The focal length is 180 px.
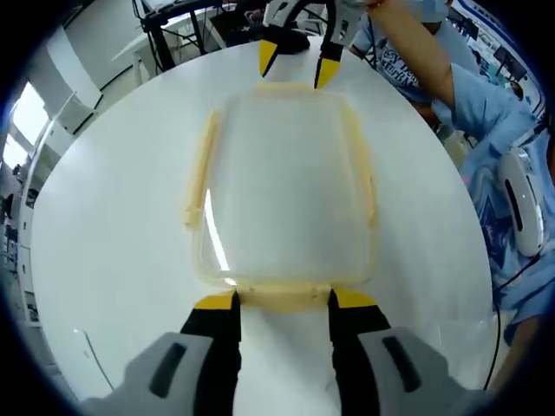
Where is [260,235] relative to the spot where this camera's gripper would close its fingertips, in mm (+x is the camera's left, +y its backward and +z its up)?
(13, -10, 30)

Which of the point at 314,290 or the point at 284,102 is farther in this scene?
the point at 284,102

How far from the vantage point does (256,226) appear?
0.449 feet

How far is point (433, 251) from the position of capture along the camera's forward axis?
0.405 ft

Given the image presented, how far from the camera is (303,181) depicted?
0.148 meters

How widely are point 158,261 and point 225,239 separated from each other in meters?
0.069

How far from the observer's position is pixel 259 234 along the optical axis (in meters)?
0.135

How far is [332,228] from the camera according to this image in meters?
0.135

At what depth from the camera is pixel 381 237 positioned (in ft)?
0.430

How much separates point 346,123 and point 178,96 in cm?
23.4

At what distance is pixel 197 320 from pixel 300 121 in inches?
7.24

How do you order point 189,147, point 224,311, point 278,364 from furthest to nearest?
point 189,147 > point 278,364 > point 224,311

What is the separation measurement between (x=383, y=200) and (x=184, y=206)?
0.569 feet

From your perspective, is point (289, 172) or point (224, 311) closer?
point (224, 311)

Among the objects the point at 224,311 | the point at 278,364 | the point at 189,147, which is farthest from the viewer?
the point at 189,147

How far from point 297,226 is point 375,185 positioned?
0.080 m

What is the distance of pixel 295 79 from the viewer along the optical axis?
0.652 ft

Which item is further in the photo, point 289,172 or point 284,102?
point 284,102

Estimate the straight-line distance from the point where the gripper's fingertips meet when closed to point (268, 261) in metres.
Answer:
0.014

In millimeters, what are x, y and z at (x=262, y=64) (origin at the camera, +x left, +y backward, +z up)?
(22, -161, 163)

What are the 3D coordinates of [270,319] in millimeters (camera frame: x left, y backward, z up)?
(8, -114, -81)

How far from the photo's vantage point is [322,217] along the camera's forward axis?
0.138 metres

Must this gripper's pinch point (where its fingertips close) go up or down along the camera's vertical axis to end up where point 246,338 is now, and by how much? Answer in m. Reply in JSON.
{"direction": "down", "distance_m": 0.047}

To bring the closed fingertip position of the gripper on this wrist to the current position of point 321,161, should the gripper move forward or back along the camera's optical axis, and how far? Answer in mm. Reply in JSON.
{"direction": "forward", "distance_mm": 30}

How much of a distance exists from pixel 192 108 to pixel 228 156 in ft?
0.344

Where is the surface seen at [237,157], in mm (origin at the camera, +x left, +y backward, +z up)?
(40, -158, 45)

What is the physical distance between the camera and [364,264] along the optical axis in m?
0.125
